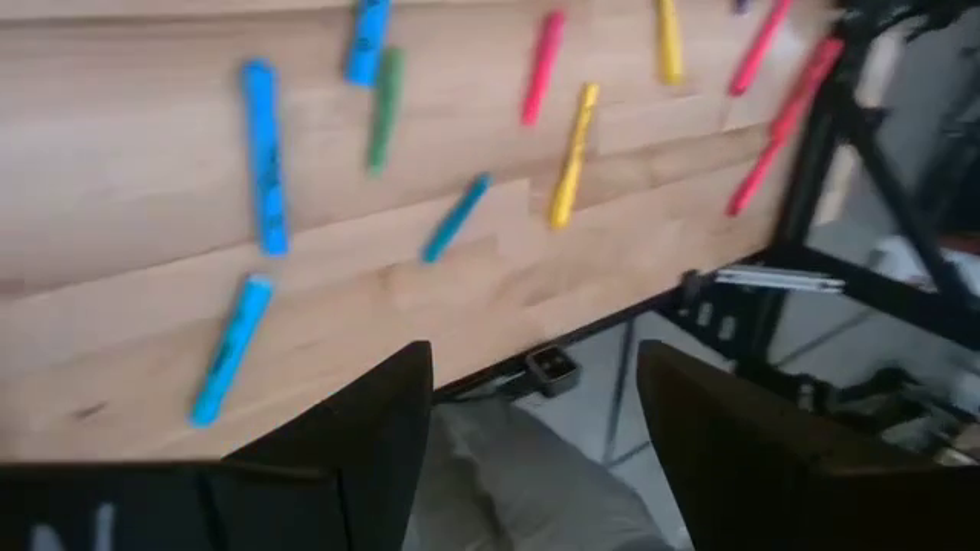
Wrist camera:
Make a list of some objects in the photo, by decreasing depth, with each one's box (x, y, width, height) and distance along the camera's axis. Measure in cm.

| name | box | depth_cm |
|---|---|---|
| pink marker | [726, 141, 58, 76] | 62.5 |
| pink marker | [729, 0, 63, 96] | 52.5 |
| yellow marker | [551, 83, 48, 147] | 46.0 |
| yellow marker | [655, 0, 28, 86] | 45.1 |
| blue marker | [423, 173, 69, 90] | 41.5 |
| pink marker | [522, 11, 43, 115] | 38.6 |
| blue marker | [190, 274, 84, 153] | 34.4 |
| green marker | [369, 47, 35, 129] | 33.9 |
| blue marker | [346, 0, 44, 87] | 30.9 |
| blue marker | [240, 60, 48, 196] | 29.2 |

